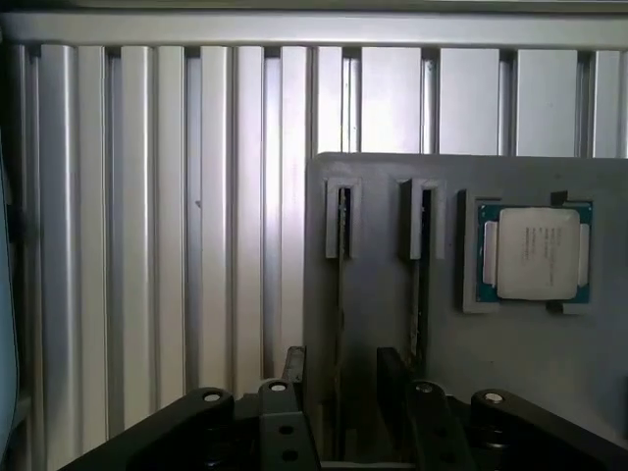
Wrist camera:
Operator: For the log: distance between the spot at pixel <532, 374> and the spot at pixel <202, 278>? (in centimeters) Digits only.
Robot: 17.2
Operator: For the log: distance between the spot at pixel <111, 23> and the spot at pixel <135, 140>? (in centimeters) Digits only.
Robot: 6.1
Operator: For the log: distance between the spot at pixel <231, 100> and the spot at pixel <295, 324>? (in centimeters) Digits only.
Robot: 11.9
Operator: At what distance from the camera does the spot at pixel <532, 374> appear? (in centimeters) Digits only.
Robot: 19.0
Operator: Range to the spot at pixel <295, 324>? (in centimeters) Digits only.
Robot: 19.6
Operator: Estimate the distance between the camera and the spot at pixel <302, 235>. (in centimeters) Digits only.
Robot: 19.6
